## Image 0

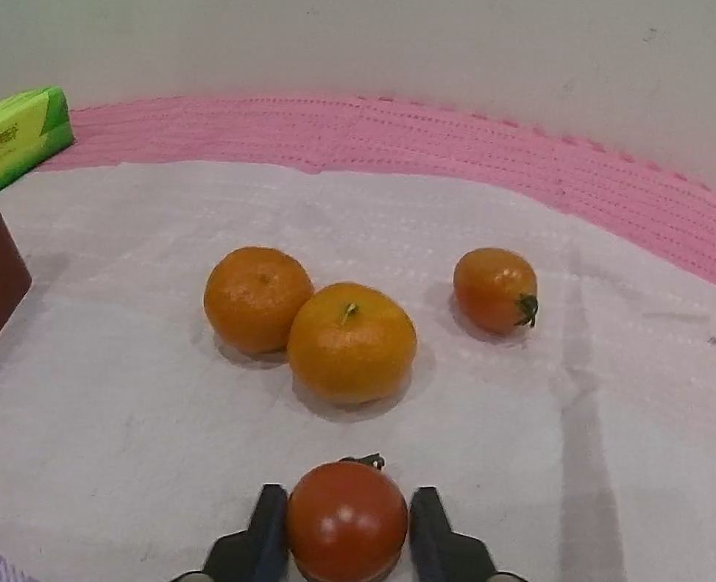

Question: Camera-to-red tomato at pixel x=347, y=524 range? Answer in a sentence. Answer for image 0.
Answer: The distance between the lens and the red tomato at pixel x=347, y=524 is 0.092 meters.

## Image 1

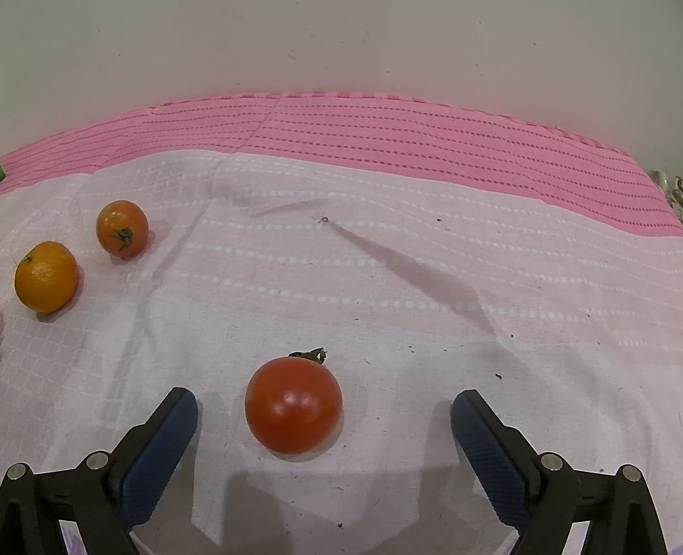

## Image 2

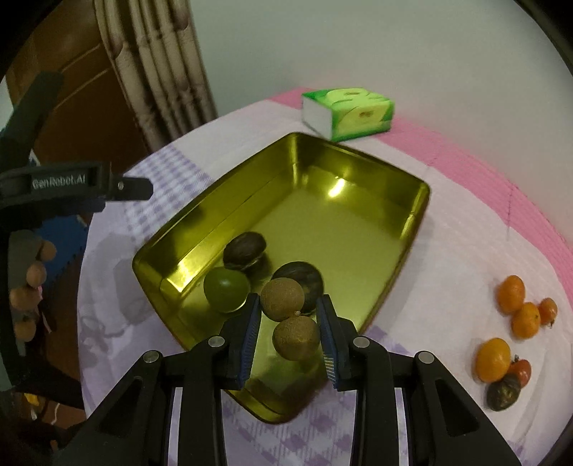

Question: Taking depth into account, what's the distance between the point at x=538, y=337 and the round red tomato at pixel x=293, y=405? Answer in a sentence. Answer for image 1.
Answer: A string stretched from the point at x=538, y=337 to the round red tomato at pixel x=293, y=405 would measure 0.107 meters.

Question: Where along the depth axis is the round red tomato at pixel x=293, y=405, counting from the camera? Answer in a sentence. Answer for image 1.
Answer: The round red tomato at pixel x=293, y=405 appears at a camera distance of 0.085 meters.

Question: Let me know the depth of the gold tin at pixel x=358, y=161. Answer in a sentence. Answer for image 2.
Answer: From where the picture was taken, the gold tin at pixel x=358, y=161 is about 0.219 meters away.

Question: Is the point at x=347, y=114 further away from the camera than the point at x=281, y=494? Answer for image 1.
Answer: yes

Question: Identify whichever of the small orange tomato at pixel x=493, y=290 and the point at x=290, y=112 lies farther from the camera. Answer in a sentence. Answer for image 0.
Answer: Of the small orange tomato at pixel x=493, y=290 and the point at x=290, y=112, the more remote from the camera is the point at x=290, y=112.

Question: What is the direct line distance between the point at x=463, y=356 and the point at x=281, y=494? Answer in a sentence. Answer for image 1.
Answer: The point at x=463, y=356 and the point at x=281, y=494 are 0.084 meters apart.

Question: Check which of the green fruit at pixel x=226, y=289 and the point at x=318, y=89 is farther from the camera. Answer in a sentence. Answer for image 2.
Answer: Between the green fruit at pixel x=226, y=289 and the point at x=318, y=89, the more distant from the lens is the point at x=318, y=89.

